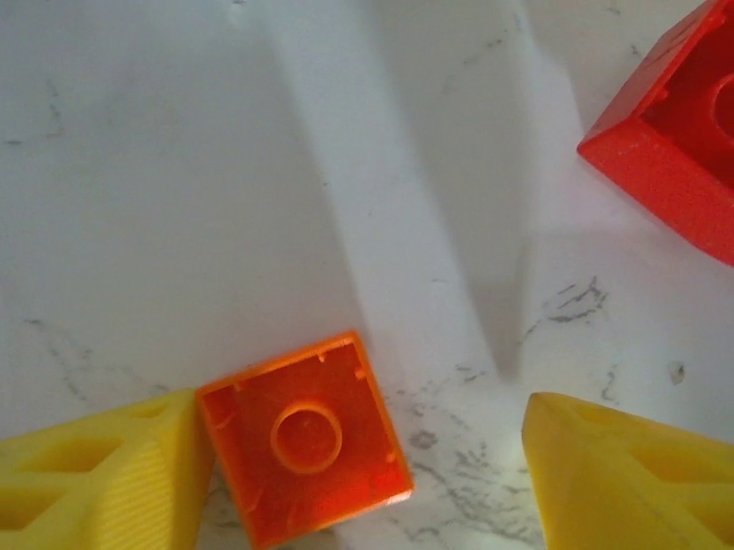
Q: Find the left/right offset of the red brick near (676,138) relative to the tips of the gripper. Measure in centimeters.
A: Right by 5.2 centimeters
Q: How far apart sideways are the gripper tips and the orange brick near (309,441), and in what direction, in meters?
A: Left by 0.011 meters
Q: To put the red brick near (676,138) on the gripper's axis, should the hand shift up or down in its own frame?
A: Up
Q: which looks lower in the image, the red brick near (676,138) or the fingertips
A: The fingertips
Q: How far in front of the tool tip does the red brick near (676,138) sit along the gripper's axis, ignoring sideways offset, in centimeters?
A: Roughly 1.0 centimeters
